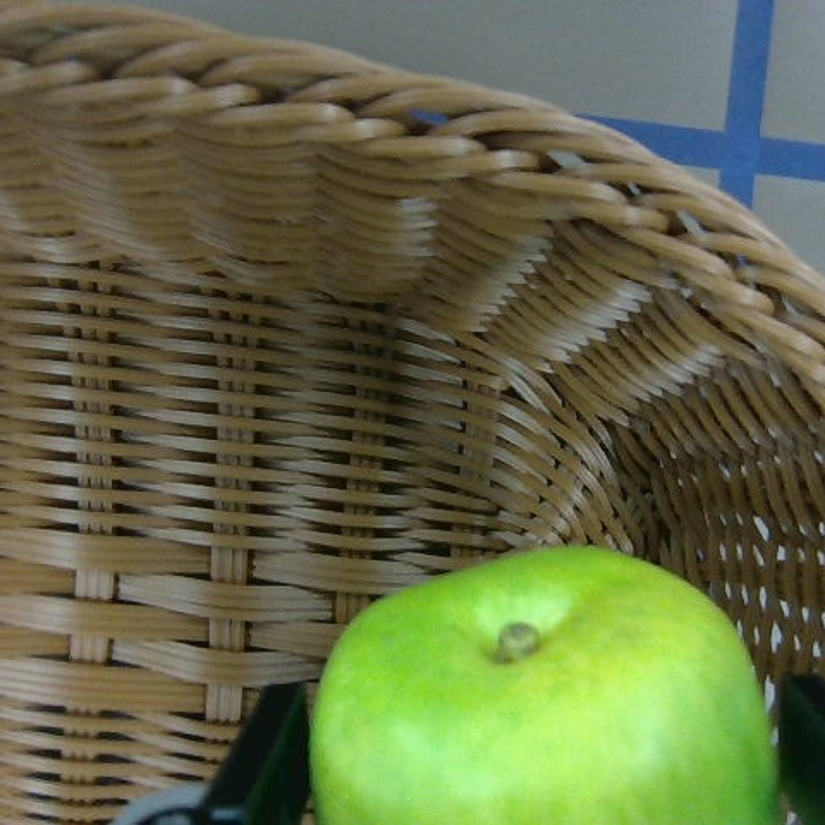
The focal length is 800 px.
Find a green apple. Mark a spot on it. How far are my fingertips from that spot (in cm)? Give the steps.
Where the fingertips would meet: at (538, 700), depth ~ 16.0 cm
Green apple: at (557, 686), depth ~ 12.6 cm
Ahead = object depth - fingertip depth = 12.6 - 16.0 = -3.4 cm
Right of the fingertips ~ 0.1 cm
Down from the fingertips ~ -1.4 cm
Distance = sqrt(ahead**2 + right**2 + down**2) = sqrt((-3.4)**2 + 0.1**2 + (-1.4)**2) = 3.7 cm
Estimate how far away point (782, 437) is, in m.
0.171
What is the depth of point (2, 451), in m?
0.189
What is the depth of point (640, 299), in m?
0.165
